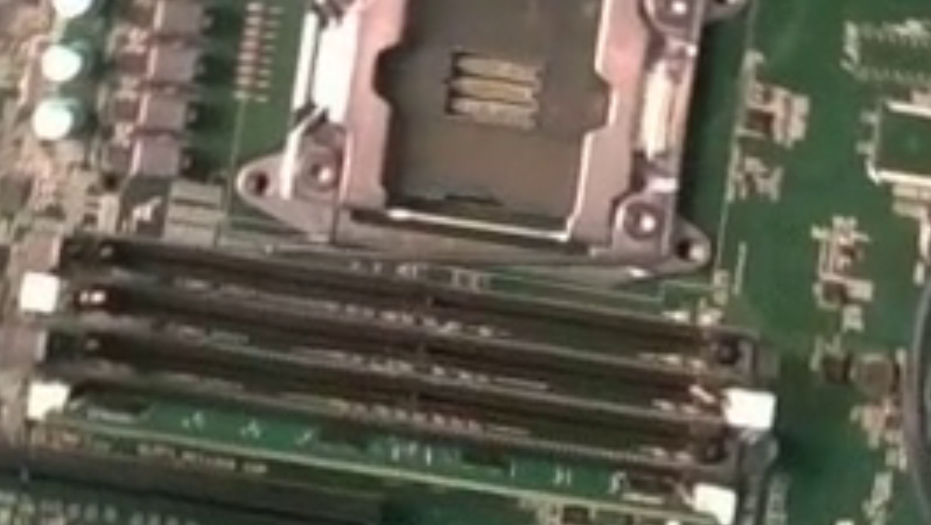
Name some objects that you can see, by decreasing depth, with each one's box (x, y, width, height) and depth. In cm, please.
black RAM slot: [49, 332, 679, 130]; 29.7 cm
black RAM slot: [74, 276, 664, 130]; 29.6 cm
black RAM slot: [60, 234, 703, 148]; 29.3 cm
black RAM slot: [60, 360, 686, 137]; 28.6 cm

